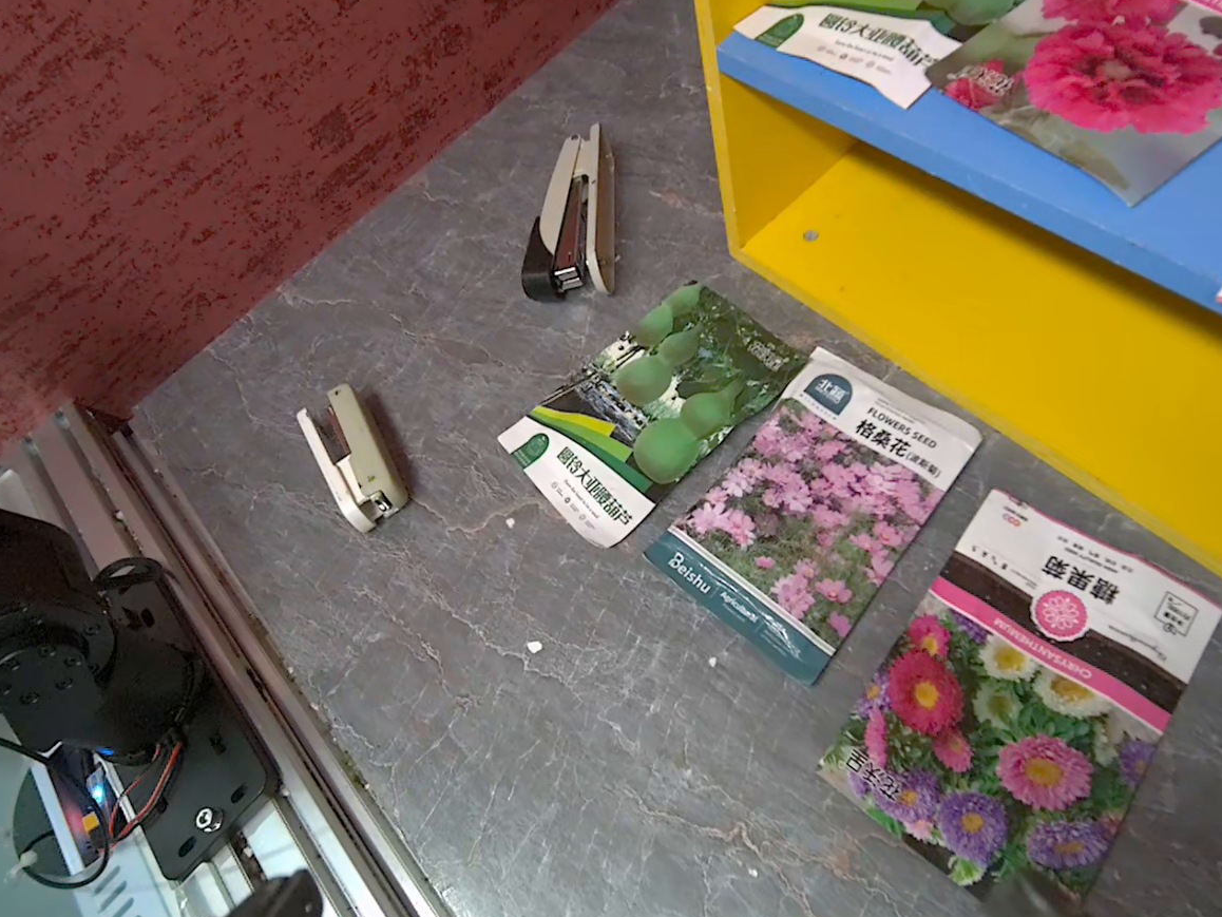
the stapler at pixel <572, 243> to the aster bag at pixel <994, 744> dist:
39.7 cm
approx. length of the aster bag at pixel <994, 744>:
16.9 cm
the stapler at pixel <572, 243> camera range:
51.1 cm
